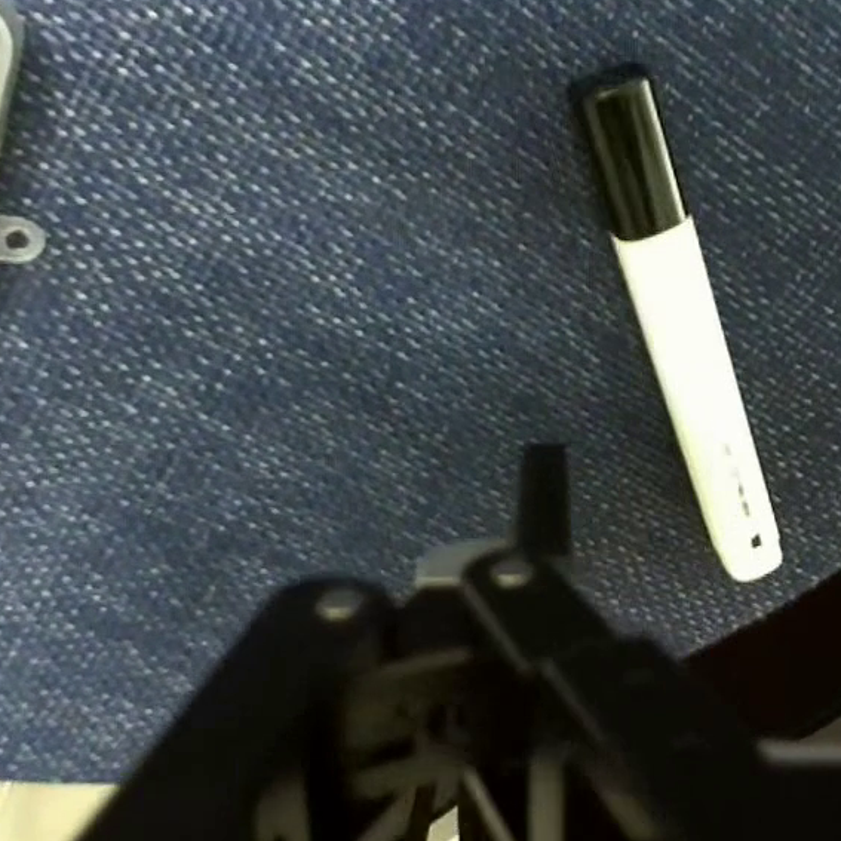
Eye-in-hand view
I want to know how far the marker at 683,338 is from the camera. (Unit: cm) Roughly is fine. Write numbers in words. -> twenty-six centimetres
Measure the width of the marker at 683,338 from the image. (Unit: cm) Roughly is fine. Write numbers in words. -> two centimetres
